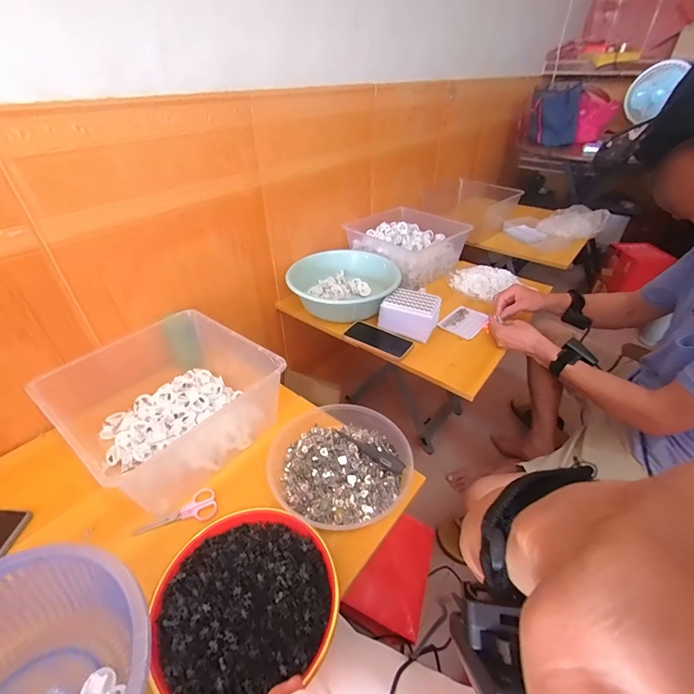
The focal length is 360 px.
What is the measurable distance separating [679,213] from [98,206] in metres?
1.004

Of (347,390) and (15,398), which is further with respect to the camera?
(347,390)

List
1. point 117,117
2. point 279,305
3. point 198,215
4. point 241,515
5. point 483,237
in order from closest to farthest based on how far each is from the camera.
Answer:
point 241,515 < point 117,117 < point 198,215 < point 279,305 < point 483,237

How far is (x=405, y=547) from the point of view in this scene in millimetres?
845

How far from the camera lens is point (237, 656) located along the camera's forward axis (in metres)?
0.393

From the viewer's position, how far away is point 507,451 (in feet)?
4.084

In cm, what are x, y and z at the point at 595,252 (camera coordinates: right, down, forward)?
(132.5, -50.6, 191.4)

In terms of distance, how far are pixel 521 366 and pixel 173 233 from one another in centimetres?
137.0

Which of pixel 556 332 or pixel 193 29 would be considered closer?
pixel 193 29

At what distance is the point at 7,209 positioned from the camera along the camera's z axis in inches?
20.59

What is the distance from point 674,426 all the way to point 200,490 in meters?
0.802

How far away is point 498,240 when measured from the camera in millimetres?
1404

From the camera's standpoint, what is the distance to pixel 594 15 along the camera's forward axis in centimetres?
179.4

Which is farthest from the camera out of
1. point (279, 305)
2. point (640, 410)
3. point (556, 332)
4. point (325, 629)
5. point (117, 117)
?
point (556, 332)

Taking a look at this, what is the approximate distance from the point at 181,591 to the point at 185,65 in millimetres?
814

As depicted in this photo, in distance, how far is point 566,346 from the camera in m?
0.786

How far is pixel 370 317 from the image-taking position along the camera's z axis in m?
0.928

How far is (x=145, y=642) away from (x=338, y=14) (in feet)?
3.858

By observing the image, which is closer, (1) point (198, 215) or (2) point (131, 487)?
(2) point (131, 487)

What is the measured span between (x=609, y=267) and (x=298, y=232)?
1612 mm

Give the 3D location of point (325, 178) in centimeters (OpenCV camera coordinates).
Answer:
(-6.0, -46.6, 99.3)

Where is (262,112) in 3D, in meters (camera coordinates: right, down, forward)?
(-0.181, -0.502, 0.767)

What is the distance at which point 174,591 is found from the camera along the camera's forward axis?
1.449 ft
